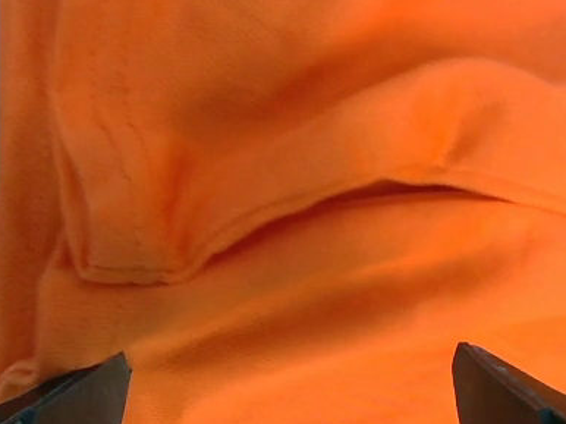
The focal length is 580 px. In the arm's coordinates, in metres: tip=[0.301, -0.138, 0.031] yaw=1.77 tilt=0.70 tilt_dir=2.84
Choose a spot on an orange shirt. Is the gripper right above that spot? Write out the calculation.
Orange shirt: pixel (403, 231)
Where the gripper would land: (273, 348)
Error right in the image ≈ 0.039 m
Error up in the image ≈ 0.031 m
Image right, in the arm's axes = (cos(yaw), sin(yaw)) = (cos(1.77), sin(1.77)) = (-0.198, 0.980)
Image up, in the arm's axes = (-sin(yaw), cos(yaw)) = (-0.980, -0.198)
Move = error right · image right + error up · image up = 0.039 · (-0.198, 0.980) + 0.031 · (-0.980, -0.198) = (-0.038, 0.032) m
Goal = tip + move = (0.301, -0.138) + (-0.038, 0.032) = (0.263, -0.106) m
Distance to move = √((-0.038)² + 0.032²) = 0.050 m
Lined up (within 0.02 m)? 0.050 ≥ 0.02, so no
